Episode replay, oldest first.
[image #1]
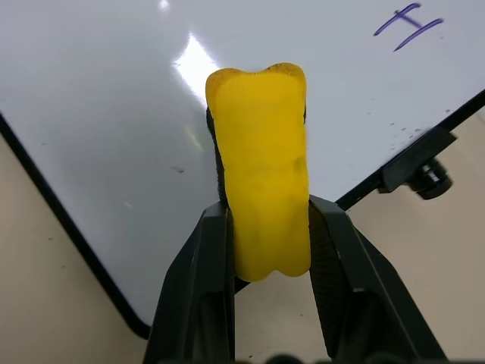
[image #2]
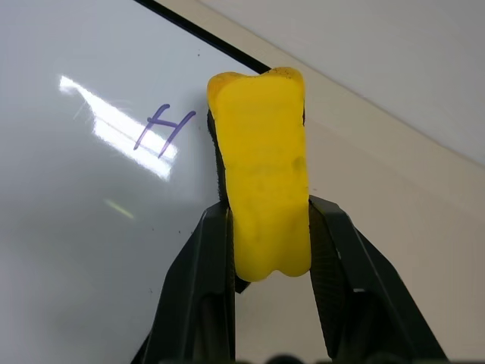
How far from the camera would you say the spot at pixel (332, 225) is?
0.077m
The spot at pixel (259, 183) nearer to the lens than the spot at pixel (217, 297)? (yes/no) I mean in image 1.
no
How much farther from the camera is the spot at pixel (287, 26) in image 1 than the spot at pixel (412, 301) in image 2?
0.071m
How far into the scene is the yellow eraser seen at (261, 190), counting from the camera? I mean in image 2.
0.088m
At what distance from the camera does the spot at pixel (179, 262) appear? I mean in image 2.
0.071m
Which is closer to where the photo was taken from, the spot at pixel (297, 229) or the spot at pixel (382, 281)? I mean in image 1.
the spot at pixel (382, 281)
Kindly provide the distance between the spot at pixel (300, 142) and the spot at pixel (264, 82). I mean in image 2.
0.022m
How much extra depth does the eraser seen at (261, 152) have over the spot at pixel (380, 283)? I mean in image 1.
0.027m
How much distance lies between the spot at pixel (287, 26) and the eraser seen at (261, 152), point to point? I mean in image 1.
0.076m
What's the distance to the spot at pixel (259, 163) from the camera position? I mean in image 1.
0.091m
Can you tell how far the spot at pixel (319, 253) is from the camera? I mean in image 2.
0.082m
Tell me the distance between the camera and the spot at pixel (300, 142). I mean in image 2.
0.095m
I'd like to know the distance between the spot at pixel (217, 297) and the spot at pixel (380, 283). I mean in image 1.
0.036m
